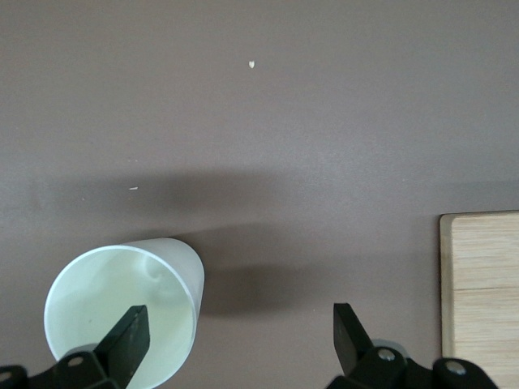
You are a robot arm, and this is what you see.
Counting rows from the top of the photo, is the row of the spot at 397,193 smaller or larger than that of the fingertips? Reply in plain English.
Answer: The row number is smaller for the spot at 397,193.
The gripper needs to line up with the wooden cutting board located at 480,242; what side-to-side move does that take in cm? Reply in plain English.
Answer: With respect to the gripper tips, the lateral displacement of the wooden cutting board located at 480,242 is 17 cm right.
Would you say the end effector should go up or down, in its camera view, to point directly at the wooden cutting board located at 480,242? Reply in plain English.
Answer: Judging by the wrist camera, the tool tip reaches alignment with the wooden cutting board located at 480,242 by moving up.
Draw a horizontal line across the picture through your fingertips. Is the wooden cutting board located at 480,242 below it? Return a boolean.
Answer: False.
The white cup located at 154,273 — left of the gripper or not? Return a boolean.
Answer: True
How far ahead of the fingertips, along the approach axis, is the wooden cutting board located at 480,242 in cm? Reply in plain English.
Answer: In the gripper's forward direction, the gap from the tips to the wooden cutting board located at 480,242 measures 6 cm.
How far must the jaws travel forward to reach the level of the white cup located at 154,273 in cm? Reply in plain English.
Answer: To be level with the white cup located at 154,273, the gripper must still advance 7 cm.
